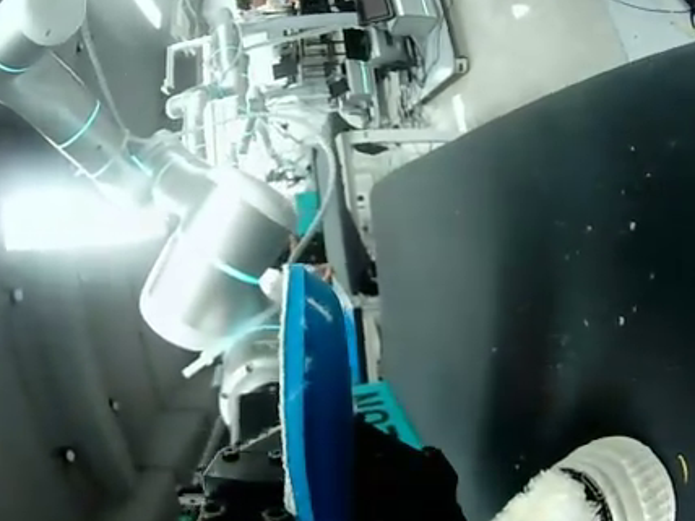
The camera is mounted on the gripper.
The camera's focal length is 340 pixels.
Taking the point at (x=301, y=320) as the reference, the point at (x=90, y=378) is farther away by 239.0 centimeters.
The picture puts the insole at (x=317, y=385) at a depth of 7.3 centimeters.
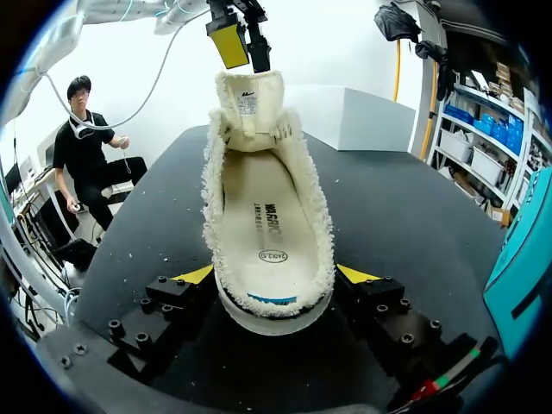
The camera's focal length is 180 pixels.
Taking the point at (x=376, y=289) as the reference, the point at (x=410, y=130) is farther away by 32.8 centimeters.
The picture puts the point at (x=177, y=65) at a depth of 100.1 centimeters.
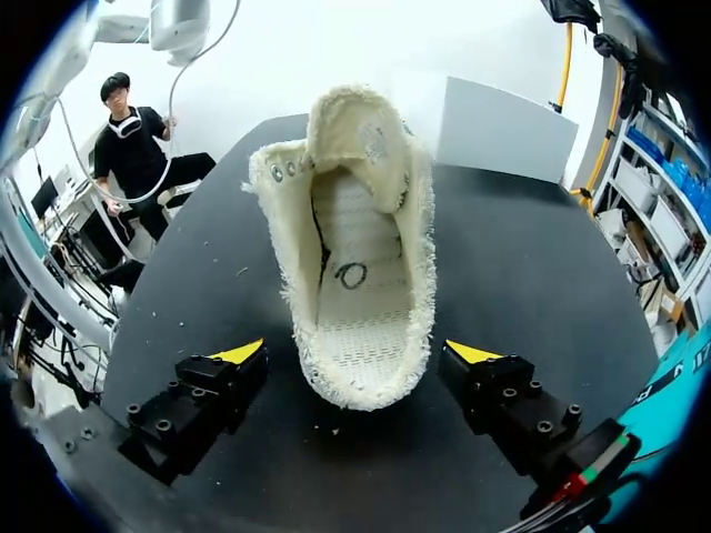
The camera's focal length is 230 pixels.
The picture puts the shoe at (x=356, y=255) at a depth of 18.4 centimeters.
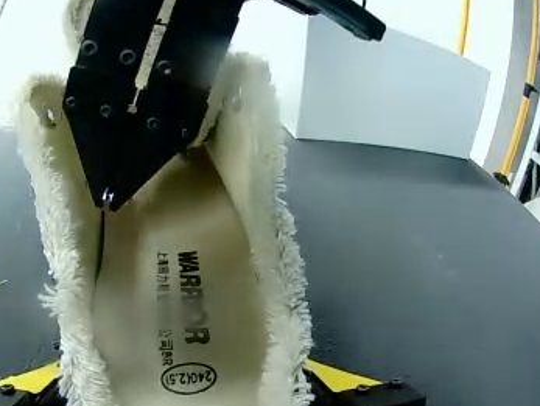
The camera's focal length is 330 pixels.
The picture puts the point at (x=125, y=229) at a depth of 12.9 centimeters.
